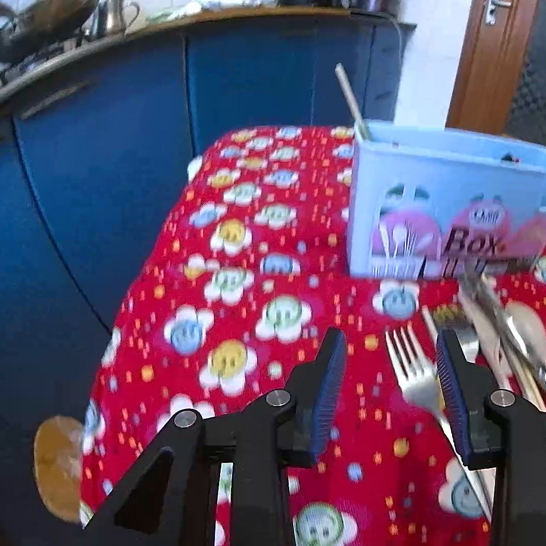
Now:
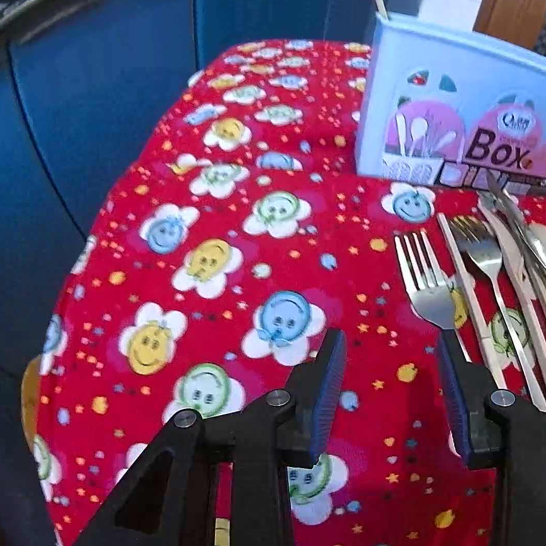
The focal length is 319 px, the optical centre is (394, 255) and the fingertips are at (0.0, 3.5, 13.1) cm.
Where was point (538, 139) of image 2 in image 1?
[508, 227]
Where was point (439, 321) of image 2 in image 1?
[426, 404]
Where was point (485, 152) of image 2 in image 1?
[461, 245]
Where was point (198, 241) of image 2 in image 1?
[216, 343]
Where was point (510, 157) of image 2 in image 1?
[484, 246]
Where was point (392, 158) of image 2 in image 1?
[378, 261]
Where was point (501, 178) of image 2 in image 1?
[478, 266]
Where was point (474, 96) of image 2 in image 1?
[446, 200]
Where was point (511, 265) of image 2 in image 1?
[487, 348]
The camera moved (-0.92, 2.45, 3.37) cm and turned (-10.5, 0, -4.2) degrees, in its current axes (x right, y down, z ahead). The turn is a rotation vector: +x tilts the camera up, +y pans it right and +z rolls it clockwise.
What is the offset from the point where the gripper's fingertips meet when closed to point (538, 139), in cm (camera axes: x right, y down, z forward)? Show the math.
In image 1: (508, 227)
Lens distortion: too large to triangulate
Estimated depth ≈ 20.9 cm
Right of the camera ≈ 10.7 cm
Down from the camera ≈ -8.6 cm
Offset = (right, down, depth) − fingertips = (10.7, -8.6, 20.9) − (0.0, 3.5, 13.1) = (10.7, -12.1, 7.8) cm
If I closed now, would that point be between the fingertips? no
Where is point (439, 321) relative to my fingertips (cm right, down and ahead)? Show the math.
In image 1: (426, 404)
Lens distortion: large, but it has little effect on this depth
With the camera's turn undone = (426, 404) rotated by (10.5, 0, 4.2) degrees = (416, 340)
Parallax in x = 416 − 439 = -23 px
Pixels from centre = 416 − 394 = 22 px
Depth = (focal length × move right − pixels from centre × move ahead) / parallax = (319 × (-0.92) − 22 × 3.37) / (-23) = (-293.48 − 74.14) / (-23) = -367.62 / (-23) = 16.0 cm
Right of the camera = (x − centre x) × depth / focal length = (439 − 394) × 16.0 / 319 = 2.3 cm
Down from the camera = (y − centre y) × depth / focal length = (321 − 255) × 16.0 / 319 = 3.3 cm
Offset = (right, down, depth) − fingertips = (2.3, 3.3, 16.0) − (0.0, 3.5, 13.1) = (2.3, -0.2, 2.9) cm
If I closed now, would that point be between the fingertips? no
